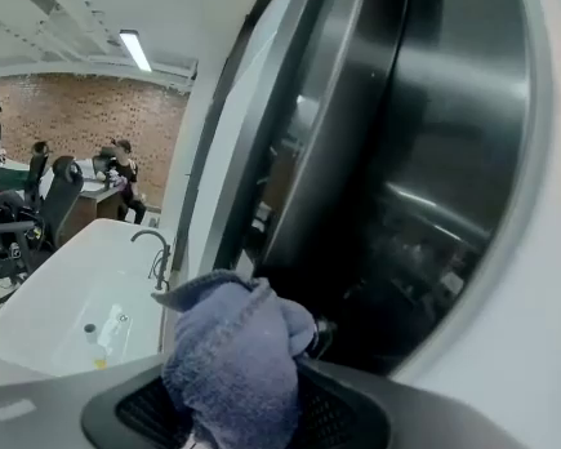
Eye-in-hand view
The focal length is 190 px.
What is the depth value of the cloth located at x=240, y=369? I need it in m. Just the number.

0.064

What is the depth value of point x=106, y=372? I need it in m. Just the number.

0.043

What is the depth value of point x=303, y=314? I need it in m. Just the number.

0.100

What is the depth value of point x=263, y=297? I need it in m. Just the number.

0.092

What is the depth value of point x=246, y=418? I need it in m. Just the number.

0.056

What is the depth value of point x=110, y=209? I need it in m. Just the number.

1.666

